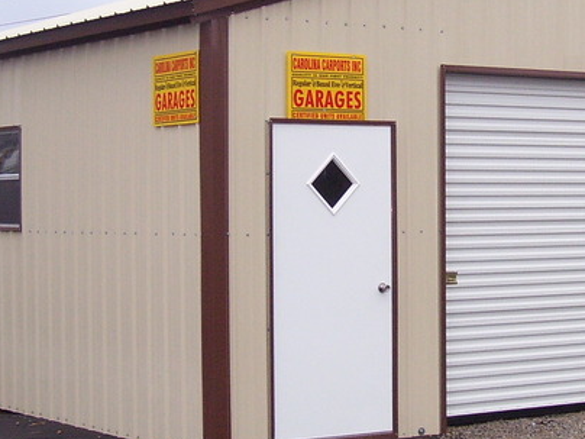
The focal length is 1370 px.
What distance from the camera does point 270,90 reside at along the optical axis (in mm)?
9872

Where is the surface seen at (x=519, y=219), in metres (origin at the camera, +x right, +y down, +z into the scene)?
(1.85, 0.00, 11.16)

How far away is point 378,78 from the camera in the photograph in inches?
406

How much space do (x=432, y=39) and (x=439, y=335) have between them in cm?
228

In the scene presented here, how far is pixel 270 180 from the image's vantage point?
988 cm

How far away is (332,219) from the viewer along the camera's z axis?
10.1 metres

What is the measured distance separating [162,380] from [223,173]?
1685mm

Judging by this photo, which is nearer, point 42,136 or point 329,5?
point 329,5

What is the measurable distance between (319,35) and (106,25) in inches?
71.7

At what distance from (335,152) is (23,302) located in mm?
3560

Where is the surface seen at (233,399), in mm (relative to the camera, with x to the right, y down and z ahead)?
(-404, 1253, 9761)

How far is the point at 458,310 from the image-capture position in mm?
10809

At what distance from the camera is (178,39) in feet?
33.1

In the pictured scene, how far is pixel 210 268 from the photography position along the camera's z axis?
973cm

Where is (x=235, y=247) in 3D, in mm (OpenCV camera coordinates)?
(-398, 191, 9770)

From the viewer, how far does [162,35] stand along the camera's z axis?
10.3 meters

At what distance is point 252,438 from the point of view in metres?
9.83

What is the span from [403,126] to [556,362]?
248cm

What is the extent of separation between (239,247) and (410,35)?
7.05ft
